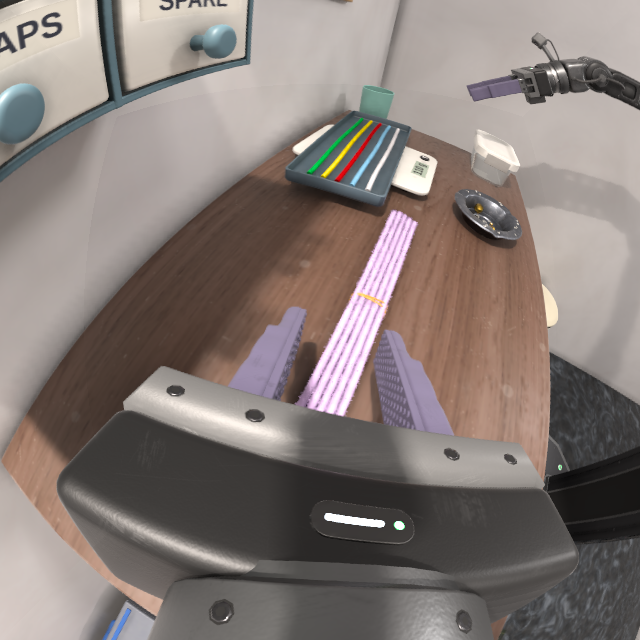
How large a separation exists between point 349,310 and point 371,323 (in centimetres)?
2.1

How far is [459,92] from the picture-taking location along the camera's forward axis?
69.0 centimetres

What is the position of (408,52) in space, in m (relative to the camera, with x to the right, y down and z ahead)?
(0.278, -0.841, 0.651)

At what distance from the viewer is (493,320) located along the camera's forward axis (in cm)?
28.9

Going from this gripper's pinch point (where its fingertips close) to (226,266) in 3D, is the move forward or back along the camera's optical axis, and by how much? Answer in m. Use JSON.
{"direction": "forward", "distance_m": 0.099}

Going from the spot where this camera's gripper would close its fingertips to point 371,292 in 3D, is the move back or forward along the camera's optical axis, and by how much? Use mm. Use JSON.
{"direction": "forward", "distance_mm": 77}

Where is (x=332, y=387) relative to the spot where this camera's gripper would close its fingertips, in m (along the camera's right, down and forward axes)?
(-0.004, 0.037, 0.023)

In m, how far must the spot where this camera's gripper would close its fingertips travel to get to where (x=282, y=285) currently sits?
0.114

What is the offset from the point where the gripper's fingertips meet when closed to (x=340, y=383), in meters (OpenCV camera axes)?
(0.002, 0.035, 0.026)

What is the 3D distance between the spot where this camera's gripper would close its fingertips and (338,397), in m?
0.048

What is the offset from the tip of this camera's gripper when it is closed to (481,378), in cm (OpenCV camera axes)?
(13.6, 4.4, 6.3)

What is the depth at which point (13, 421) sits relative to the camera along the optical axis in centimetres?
15.5

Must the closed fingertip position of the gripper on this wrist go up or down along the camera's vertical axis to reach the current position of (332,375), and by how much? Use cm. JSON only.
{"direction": "down", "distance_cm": 3.0}

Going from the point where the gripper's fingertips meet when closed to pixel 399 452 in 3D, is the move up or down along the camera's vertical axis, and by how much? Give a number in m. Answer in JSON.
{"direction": "down", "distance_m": 0.021}

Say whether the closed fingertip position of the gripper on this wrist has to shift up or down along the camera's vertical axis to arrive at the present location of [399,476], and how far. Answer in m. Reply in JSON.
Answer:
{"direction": "down", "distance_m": 0.023}

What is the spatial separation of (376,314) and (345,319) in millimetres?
29

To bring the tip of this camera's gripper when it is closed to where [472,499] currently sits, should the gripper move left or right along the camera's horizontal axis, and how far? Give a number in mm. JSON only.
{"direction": "right", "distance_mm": 20}

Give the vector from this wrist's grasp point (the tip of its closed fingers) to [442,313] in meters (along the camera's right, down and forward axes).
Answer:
(0.110, -0.017, 0.099)

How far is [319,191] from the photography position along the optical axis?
377mm

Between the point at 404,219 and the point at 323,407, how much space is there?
0.244 m
